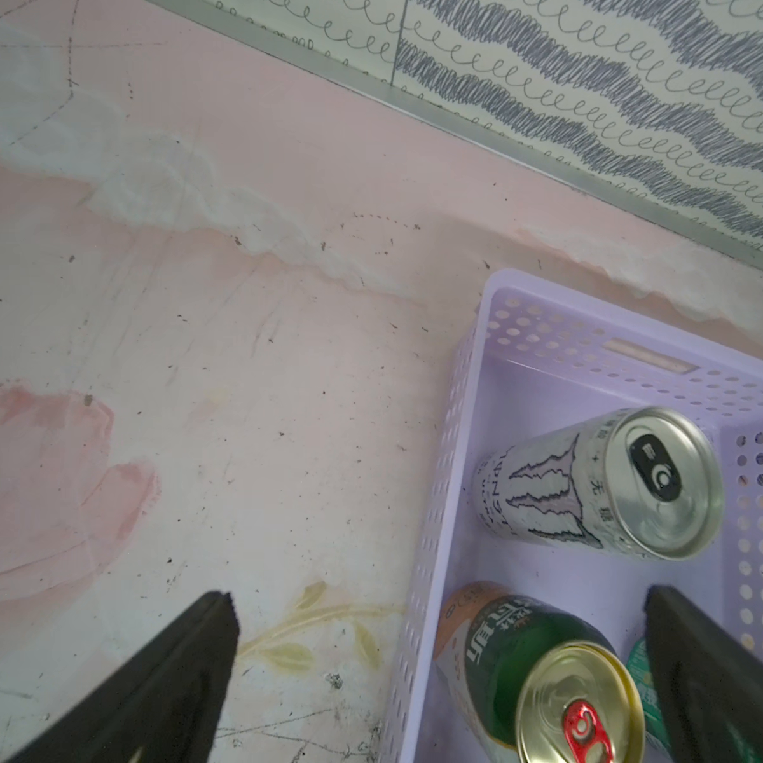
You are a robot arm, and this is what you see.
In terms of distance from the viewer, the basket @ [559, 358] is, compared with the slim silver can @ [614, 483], farther.
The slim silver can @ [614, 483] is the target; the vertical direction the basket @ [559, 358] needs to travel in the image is down.
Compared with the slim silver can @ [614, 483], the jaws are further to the left in the image.
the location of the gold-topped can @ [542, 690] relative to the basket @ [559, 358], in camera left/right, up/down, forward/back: 0.05 metres left, 0.12 metres down and 0.15 metres back
